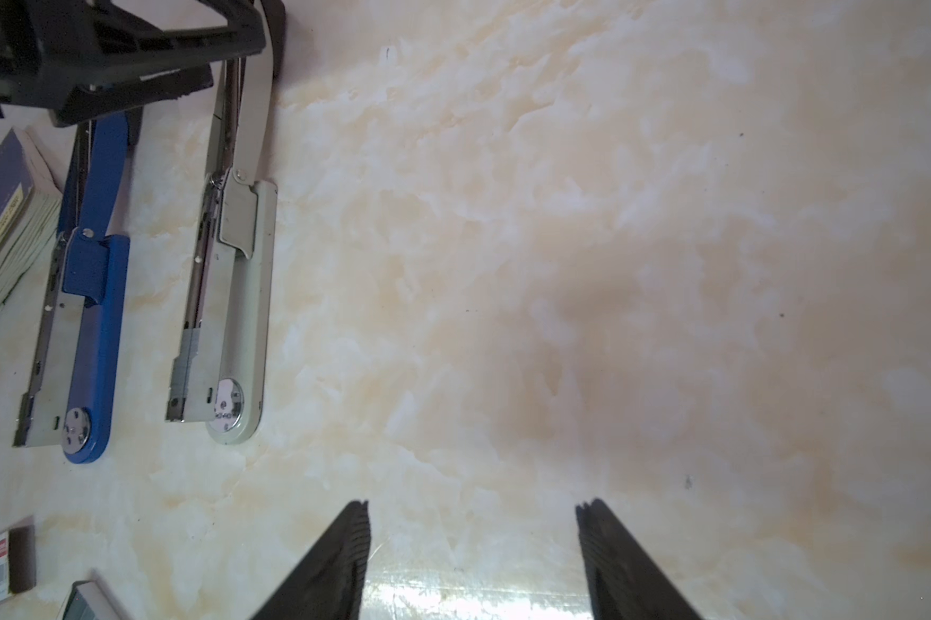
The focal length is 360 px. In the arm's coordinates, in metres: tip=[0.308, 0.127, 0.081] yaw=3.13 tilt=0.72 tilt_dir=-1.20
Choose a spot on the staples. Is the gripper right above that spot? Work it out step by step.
Staples: pixel (87, 609)
Going straight down, the gripper lands at: (518, 466)
Offset right in the image ≈ -0.266 m
Offset up in the image ≈ -0.088 m
Image right, in the arm's axes = (cos(yaw), sin(yaw)) = (cos(3.13), sin(3.13)) = (-1.000, 0.012)
Image up, in the arm's axes = (-sin(yaw), cos(yaw)) = (-0.012, -1.000)
Move = offset right × image right + offset up × image up = -0.266 × (-1.000, 0.012) + (-0.088) × (-0.012, -1.000) = (0.267, 0.085) m
Target = tip + move = (0.308, 0.127) + (0.267, 0.085) = (0.575, 0.212) m
Distance to move = √(0.267² + 0.085²) = 0.280 m
Lined up (within 0.02 m)? 0.280 ≥ 0.02, so no
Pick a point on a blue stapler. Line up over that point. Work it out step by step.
Blue stapler: pixel (95, 308)
Going straight down, the gripper lands at: (518, 466)
Offset right in the image ≈ -0.301 m
Offset up in the image ≈ 0.089 m
Image right, in the arm's axes = (cos(yaw), sin(yaw)) = (cos(3.13), sin(3.13)) = (-1.000, 0.012)
Image up, in the arm's axes = (-sin(yaw), cos(yaw)) = (-0.012, -1.000)
Move = offset right × image right + offset up × image up = -0.301 × (-1.000, 0.012) + 0.089 × (-0.012, -1.000) = (0.300, -0.093) m
Target = tip + move = (0.308, 0.127) + (0.300, -0.093) = (0.608, 0.034) m
Distance to move = √(0.300² + (-0.093)²) = 0.314 m
Lined up before moving (within 0.02 m)? 0.314 ≥ 0.02, so no
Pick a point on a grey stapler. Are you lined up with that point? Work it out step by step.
Grey stapler: pixel (241, 273)
Going straight down, the gripper lands at: (518, 466)
Offset right in the image ≈ -0.176 m
Offset up in the image ≈ 0.103 m
Image right, in the arm's axes = (cos(yaw), sin(yaw)) = (cos(3.13), sin(3.13)) = (-1.000, 0.012)
Image up, in the arm's axes = (-sin(yaw), cos(yaw)) = (-0.012, -1.000)
Move = offset right × image right + offset up × image up = -0.176 × (-1.000, 0.012) + 0.103 × (-0.012, -1.000) = (0.175, -0.105) m
Target = tip + move = (0.308, 0.127) + (0.175, -0.105) = (0.483, 0.022) m
Distance to move = √(0.175² + (-0.105)²) = 0.204 m
Lined up (within 0.02 m)? 0.204 ≥ 0.02, so no
